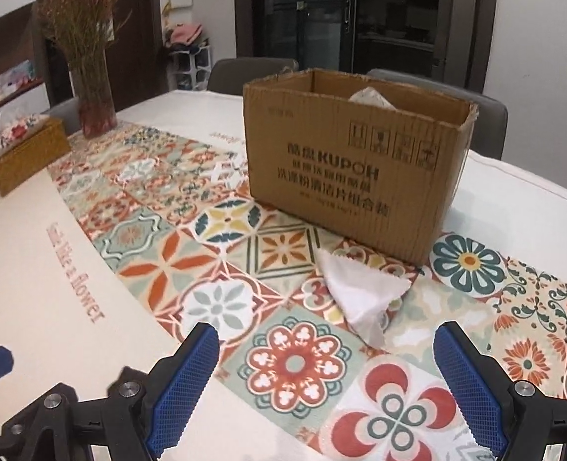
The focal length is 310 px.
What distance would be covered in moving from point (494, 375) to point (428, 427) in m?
0.15

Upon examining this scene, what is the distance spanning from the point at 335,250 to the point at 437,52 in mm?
1515

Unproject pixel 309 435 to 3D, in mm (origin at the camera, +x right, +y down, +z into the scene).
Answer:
(13, 142, 178)

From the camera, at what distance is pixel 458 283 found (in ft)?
0.88

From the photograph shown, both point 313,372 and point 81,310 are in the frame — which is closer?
point 313,372

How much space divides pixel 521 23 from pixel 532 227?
107.0 centimetres

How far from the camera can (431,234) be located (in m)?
0.26

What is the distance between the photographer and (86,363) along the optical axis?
22.6 cm

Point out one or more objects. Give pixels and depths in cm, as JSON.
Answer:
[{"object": "open cardboard box", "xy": [346, 167], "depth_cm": 27.7}, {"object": "crumpled white cloth", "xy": [361, 296], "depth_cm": 25.2}]

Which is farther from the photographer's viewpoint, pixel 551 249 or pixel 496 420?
pixel 551 249

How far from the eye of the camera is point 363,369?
21.3cm

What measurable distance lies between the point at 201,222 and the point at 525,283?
39.3 centimetres

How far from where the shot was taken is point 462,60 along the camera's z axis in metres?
1.09

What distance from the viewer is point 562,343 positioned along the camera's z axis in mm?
188

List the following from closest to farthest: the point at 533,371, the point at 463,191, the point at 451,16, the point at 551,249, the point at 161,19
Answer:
the point at 533,371, the point at 551,249, the point at 463,191, the point at 451,16, the point at 161,19

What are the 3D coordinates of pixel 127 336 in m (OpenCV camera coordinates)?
(-0.151, 0.097, 0.250)

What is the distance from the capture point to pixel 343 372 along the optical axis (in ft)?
0.70

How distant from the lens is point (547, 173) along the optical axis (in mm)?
947
